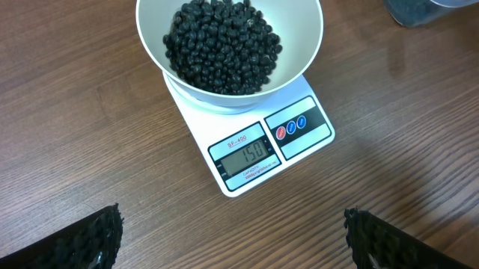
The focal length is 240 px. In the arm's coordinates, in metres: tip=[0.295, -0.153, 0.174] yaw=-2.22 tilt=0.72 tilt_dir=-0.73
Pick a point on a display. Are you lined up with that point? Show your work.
Display: at (253, 152)
Spot straight below the gripper: (227, 207)
Error right in the picture ≈ 0.027 m
Error up in the picture ≈ 0.060 m
Picture right, in the arm's axes = (cos(yaw), sin(yaw)) = (cos(-2.22), sin(-2.22)) = (-0.605, -0.797)
Picture up, in the arm's axes = (-sin(yaw), cos(yaw)) = (0.797, -0.605)
Move = error right × picture right + error up × picture up = 0.027 × (-0.605, -0.797) + 0.060 × (0.797, -0.605) = (0.031, -0.058) m
Target = tip + move = (0.295, -0.153) + (0.031, -0.058) = (0.326, -0.211) m
Distance to move = √(0.031² + (-0.058)²) = 0.066 m
Lined up (within 0.02 m)? 0.066 ≥ 0.02, so no
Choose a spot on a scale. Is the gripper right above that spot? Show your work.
Scale: at (255, 138)
Spot straight below the gripper: (227, 207)
Error right in the picture ≈ 0.030 m
Error up in the picture ≈ 0.076 m
Picture right, in the arm's axes = (cos(yaw), sin(yaw)) = (cos(-2.22), sin(-2.22)) = (-0.605, -0.797)
Picture up, in the arm's axes = (-sin(yaw), cos(yaw)) = (0.797, -0.605)
Move = error right × picture right + error up × picture up = 0.030 × (-0.605, -0.797) + 0.076 × (0.797, -0.605) = (0.042, -0.070) m
Target = tip + move = (0.295, -0.153) + (0.042, -0.070) = (0.337, -0.223) m
Distance to move = √(0.042² + (-0.070)²) = 0.082 m
Lined up (within 0.02 m)? 0.082 ≥ 0.02, so no
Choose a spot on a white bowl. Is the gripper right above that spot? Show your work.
White bowl: at (293, 17)
Spot straight below the gripper: (227, 207)
Error right in the picture ≈ 0.067 m
Error up in the picture ≈ 0.200 m
Picture right, in the arm's axes = (cos(yaw), sin(yaw)) = (cos(-2.22), sin(-2.22)) = (-0.605, -0.797)
Picture up, in the arm's axes = (-sin(yaw), cos(yaw)) = (0.797, -0.605)
Move = error right × picture right + error up × picture up = 0.067 × (-0.605, -0.797) + 0.200 × (0.797, -0.605) = (0.119, -0.174) m
Target = tip + move = (0.295, -0.153) + (0.119, -0.174) = (0.414, -0.327) m
Distance to move = √(0.119² + (-0.174)²) = 0.211 m
Lined up (within 0.02 m)? 0.211 ≥ 0.02, so no
